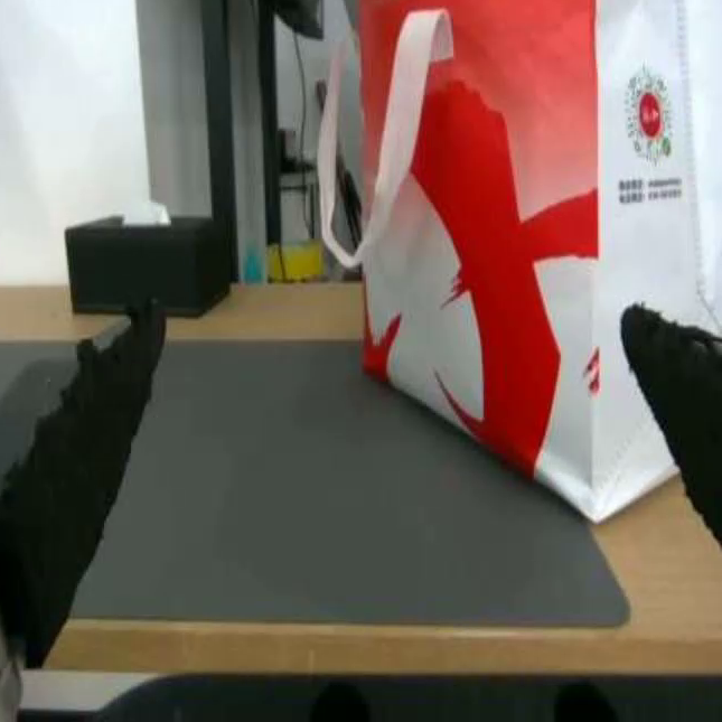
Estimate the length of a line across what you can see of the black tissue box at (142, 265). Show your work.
Physical size ~ 22.8 cm
Edge pixels: (68, 265), (230, 267)
Size in the image = sqrt((230 - 68)**2 + (267 - 265)**2) = 162 px
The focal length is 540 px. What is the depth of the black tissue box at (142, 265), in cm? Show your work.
Depth = focal length * physical size / size in the image = 540 * 22.8 / 162 = 76.0 cm
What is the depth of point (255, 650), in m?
0.300
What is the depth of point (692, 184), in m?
0.356
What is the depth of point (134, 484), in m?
0.412
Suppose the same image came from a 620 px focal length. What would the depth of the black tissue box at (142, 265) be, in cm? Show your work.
Depth = focal length * physical size / size in the image = 620 * 22.8 / 162 = 87.3 cm
